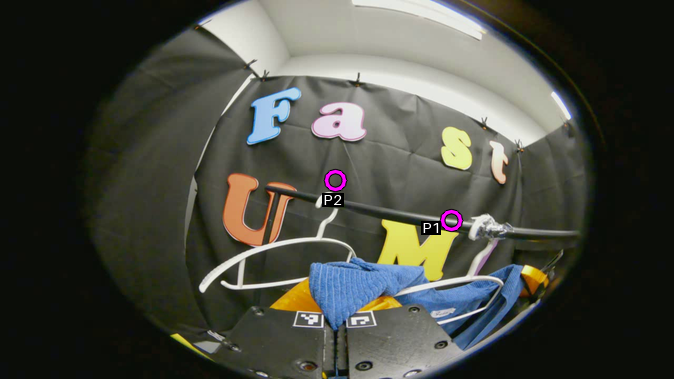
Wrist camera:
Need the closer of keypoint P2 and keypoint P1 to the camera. keypoint P1
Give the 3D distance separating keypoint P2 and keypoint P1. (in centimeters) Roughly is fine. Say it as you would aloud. forty-three centimetres
